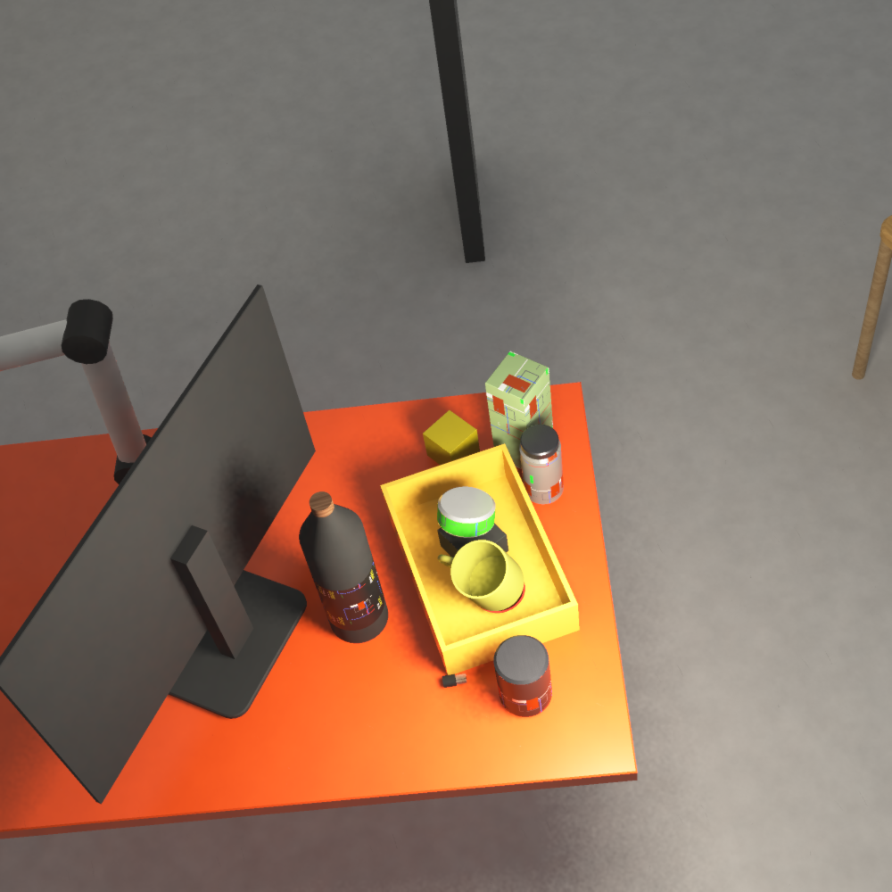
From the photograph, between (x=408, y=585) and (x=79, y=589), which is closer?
(x=79, y=589)

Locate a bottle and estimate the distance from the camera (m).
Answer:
(343, 570), 1.796 m

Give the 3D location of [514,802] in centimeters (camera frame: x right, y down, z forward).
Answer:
(12.8, 66.6, 251.2)

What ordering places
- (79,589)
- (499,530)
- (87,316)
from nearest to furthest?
1. (79,589)
2. (87,316)
3. (499,530)

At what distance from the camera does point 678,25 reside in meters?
3.780

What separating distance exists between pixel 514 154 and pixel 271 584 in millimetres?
1860

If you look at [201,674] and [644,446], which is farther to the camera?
[644,446]

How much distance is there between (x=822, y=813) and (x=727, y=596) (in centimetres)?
47.0

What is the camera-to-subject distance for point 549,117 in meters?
3.614

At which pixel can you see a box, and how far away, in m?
[517, 400], 1.961 m

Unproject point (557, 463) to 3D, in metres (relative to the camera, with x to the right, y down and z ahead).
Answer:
(0.164, 0.026, 1.990)

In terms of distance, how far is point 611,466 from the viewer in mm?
2930

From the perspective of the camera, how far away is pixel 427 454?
2140 mm

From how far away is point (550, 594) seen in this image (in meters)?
1.970

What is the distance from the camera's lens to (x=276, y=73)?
384.9 centimetres

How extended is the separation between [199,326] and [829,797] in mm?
1818

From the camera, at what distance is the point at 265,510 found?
6.454ft

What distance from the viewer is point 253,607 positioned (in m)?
2.003

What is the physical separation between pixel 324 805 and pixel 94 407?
161.8 centimetres
